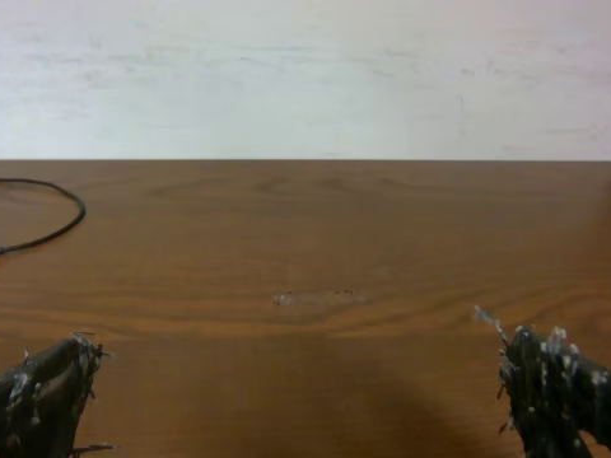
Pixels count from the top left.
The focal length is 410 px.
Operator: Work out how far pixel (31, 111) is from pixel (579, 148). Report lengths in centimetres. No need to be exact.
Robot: 79 cm
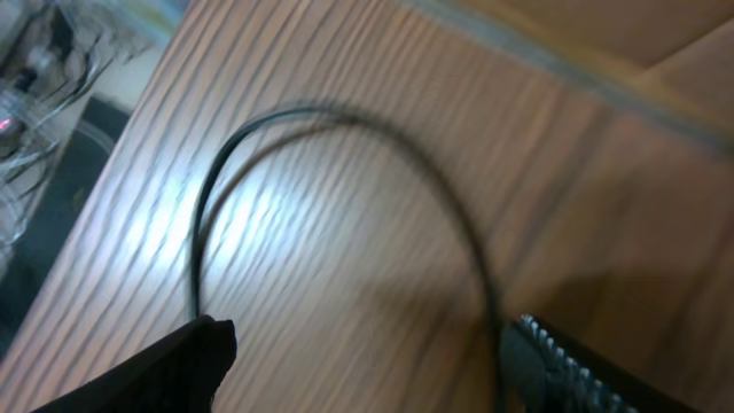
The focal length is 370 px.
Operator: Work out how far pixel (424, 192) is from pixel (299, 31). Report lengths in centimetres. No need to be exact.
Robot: 10 cm
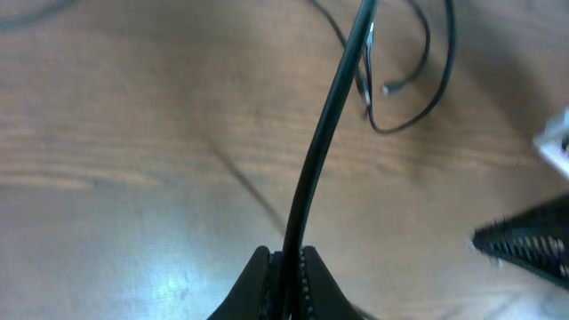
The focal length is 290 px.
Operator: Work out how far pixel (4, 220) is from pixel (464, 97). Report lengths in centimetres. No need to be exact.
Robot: 53 cm
